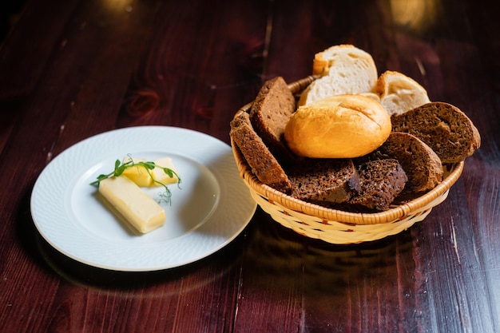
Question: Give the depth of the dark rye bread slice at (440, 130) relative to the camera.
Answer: about 739 mm

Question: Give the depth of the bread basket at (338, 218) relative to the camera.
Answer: about 664 mm

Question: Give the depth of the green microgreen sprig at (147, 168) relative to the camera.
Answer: about 768 mm

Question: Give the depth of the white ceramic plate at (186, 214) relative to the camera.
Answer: about 753 mm

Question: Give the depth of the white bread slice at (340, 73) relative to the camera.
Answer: about 831 mm

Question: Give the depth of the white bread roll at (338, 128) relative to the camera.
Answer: about 707 mm

